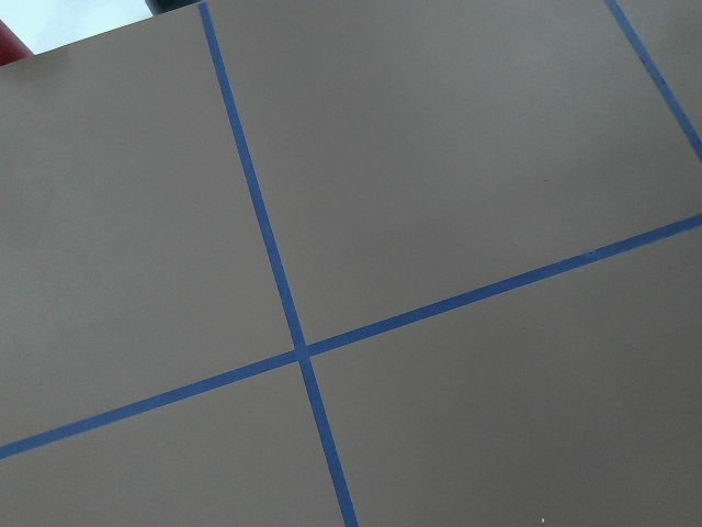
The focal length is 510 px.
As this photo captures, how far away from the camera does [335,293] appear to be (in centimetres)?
45.1

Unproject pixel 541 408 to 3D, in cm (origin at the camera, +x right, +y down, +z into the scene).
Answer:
(15.2, 11.4, 41.0)

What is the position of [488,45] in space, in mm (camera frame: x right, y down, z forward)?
(138, -222, 512)

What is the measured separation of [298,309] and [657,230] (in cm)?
32.2

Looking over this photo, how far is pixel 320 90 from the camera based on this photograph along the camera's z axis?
0.511 meters

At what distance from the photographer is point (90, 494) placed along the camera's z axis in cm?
41.7

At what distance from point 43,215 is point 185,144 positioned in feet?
0.502

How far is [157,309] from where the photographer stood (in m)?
0.458

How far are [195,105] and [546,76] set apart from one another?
34.9cm

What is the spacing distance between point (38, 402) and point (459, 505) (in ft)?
1.194

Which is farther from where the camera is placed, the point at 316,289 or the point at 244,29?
the point at 244,29

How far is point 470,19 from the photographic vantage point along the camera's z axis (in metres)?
0.523

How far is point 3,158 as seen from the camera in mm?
515

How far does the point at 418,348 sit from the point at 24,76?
50.1 cm

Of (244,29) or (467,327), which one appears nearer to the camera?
(467,327)

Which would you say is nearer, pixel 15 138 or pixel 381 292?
pixel 381 292

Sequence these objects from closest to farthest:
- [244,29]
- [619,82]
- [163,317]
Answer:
[163,317] → [619,82] → [244,29]

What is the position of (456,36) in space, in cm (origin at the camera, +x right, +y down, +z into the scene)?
(10.7, -23.3, 51.8)

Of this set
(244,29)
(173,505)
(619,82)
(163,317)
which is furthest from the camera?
(244,29)

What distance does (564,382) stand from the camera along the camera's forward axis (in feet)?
1.359

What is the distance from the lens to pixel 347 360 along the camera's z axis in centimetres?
43.3

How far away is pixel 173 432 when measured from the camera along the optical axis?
0.426 meters

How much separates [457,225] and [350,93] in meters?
0.173
